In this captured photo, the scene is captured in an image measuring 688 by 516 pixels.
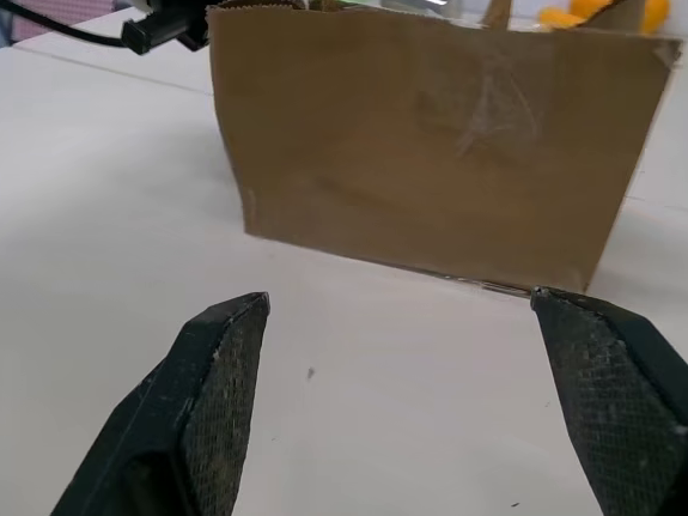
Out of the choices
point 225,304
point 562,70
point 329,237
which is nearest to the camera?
point 225,304

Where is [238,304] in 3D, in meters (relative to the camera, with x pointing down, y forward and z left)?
(0.009, 0.089, 0.020)

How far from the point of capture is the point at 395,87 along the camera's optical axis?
21.6 centimetres

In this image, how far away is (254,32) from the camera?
222mm

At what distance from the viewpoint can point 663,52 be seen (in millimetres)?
181

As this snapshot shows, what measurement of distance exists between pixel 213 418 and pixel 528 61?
0.628 ft

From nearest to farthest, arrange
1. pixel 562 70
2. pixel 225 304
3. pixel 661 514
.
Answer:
pixel 661 514
pixel 225 304
pixel 562 70

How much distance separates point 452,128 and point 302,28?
0.083 metres

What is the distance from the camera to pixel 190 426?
0.198 feet

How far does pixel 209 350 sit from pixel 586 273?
218mm

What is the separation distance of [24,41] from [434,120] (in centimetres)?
58.8

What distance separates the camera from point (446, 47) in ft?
0.663

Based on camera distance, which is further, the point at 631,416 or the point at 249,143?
the point at 249,143

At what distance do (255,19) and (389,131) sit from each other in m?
0.080

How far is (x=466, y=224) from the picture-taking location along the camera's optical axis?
0.242 meters

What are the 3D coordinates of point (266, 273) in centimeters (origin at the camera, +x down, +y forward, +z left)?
(0.9, 26.2, 4.3)

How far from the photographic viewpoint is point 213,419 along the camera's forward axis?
0.222 feet

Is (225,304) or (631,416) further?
(225,304)

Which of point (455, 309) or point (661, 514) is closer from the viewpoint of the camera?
point (661, 514)

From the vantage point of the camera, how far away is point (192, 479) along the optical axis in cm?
6.0

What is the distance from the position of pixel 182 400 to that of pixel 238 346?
0.019 m

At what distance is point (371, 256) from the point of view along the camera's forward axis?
271mm

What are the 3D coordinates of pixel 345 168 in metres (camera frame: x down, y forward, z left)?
(-0.047, 0.246, 0.000)
